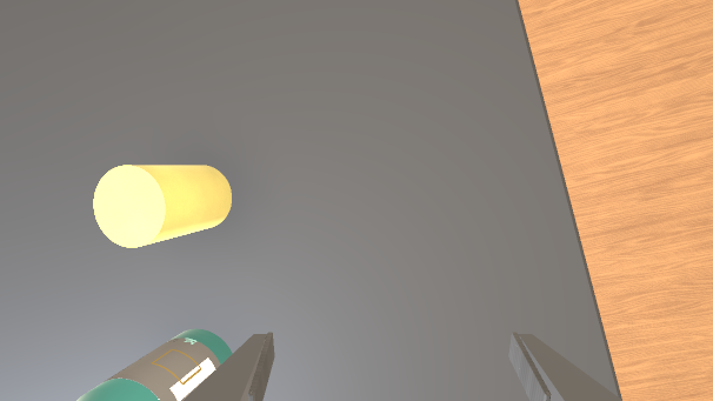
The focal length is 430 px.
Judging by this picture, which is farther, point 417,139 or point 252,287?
point 252,287

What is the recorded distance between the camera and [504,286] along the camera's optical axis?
0.235 metres

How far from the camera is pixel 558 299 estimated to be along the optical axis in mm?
230

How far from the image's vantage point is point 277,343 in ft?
0.872

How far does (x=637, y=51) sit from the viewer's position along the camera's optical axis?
0.878 meters

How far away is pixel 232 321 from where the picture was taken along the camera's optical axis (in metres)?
0.271

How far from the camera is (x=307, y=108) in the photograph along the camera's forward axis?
0.249 m

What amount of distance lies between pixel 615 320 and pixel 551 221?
870mm

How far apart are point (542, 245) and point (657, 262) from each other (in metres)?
0.862

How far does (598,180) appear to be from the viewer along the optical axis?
0.913m

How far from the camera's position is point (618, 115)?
2.937 ft

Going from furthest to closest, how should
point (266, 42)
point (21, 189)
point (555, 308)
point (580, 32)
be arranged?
point (580, 32), point (21, 189), point (266, 42), point (555, 308)

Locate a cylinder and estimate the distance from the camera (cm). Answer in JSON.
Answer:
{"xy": [159, 202], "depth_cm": 20.2}

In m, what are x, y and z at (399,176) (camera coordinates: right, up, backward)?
(0.024, 0.013, -0.242)

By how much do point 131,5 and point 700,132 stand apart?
1.024m

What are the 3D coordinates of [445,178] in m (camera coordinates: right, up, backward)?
(0.049, 0.012, -0.237)

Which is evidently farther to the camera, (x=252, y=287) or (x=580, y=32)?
(x=580, y=32)

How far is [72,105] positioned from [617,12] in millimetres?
988
